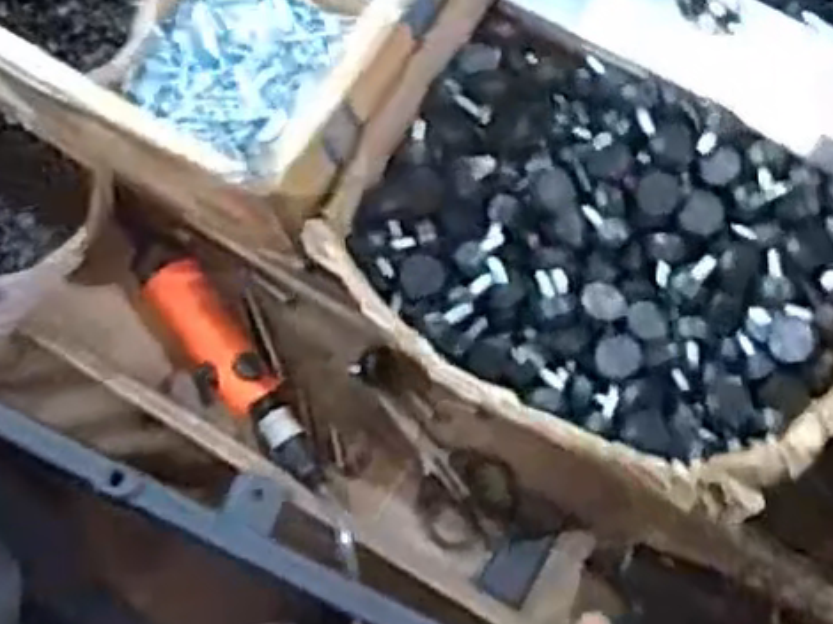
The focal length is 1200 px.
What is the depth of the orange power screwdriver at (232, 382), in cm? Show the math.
Edge pixels: (147, 249), (323, 484)
Physical span parallel to the image plane ≈ 20.2 cm
Span in pixels = √((323 − 147)² + (484 − 249)²) = 294 px
Depth = focal length × physical span ÷ span in pixels = 1200 × 20.2 ÷ 294 = 82.4 cm
